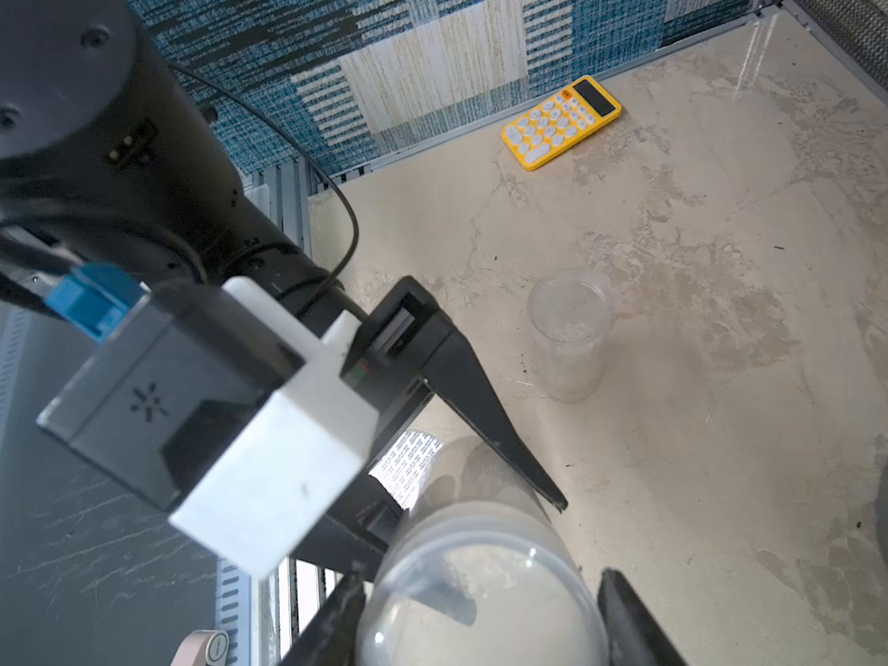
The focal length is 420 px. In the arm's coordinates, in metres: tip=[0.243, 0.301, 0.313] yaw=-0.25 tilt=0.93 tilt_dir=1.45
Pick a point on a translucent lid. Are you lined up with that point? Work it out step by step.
Translucent lid: pixel (480, 642)
Going straight down, the gripper lands at: (481, 606)
Offset right in the picture ≈ 0.001 m
Offset up in the picture ≈ -0.006 m
Picture right, in the arm's axes = (cos(yaw), sin(yaw)) = (cos(-0.25), sin(-0.25)) = (0.969, -0.247)
Picture up, in the arm's axes = (-sin(yaw), cos(yaw)) = (0.247, 0.969)
Move = offset right × picture right + offset up × picture up = 0.001 × (0.969, -0.247) + (-0.006) × (0.247, 0.969) = (-0.001, -0.006) m
Target = tip + move = (0.243, 0.301) + (-0.001, -0.006) = (0.242, 0.295) m
Length of the move = √((-0.001)² + (-0.006)²) = 0.006 m
Lined up (within 0.02 m)? 0.006 < 0.02, so yes
